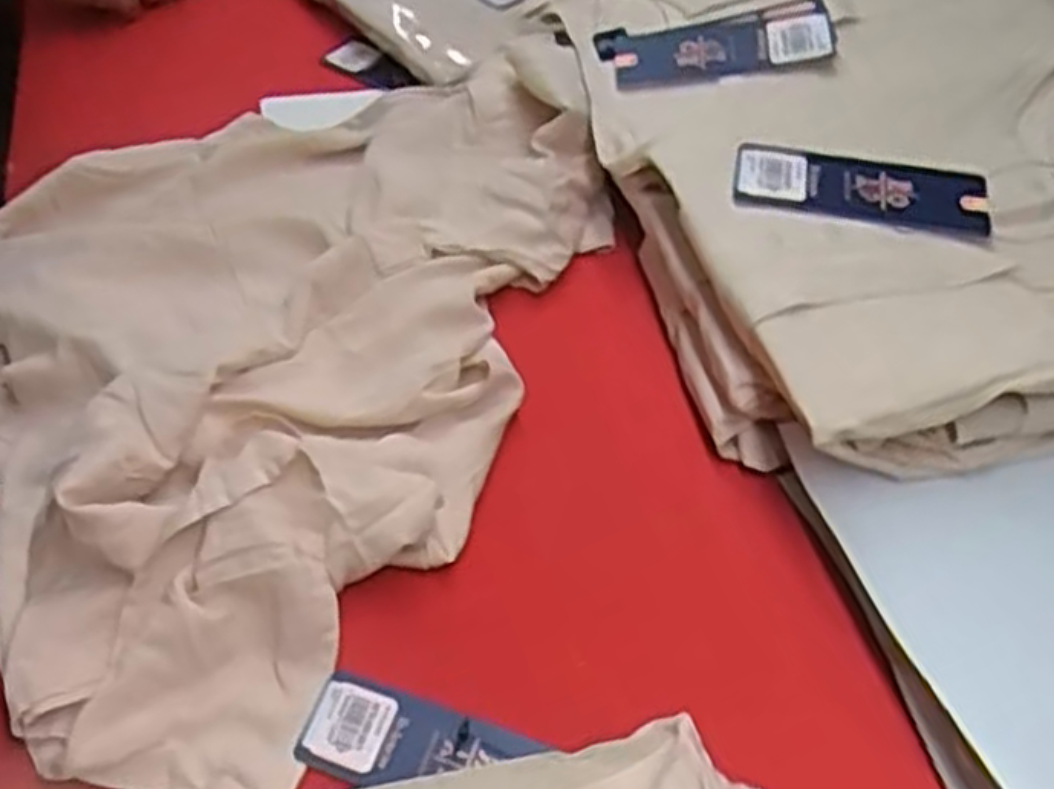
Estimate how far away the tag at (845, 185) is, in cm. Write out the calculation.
Edges: (733, 175), (988, 210)
Physical size ≈ 13.0 cm
Size in pixels = √((988 − 733)² + (210 − 175)²) = 257 px
Focal length ≈ 1080 px
Distance = focal length × physical size ÷ size in pixels = 1080 × 13.0 ÷ 257 = 54.6 cm
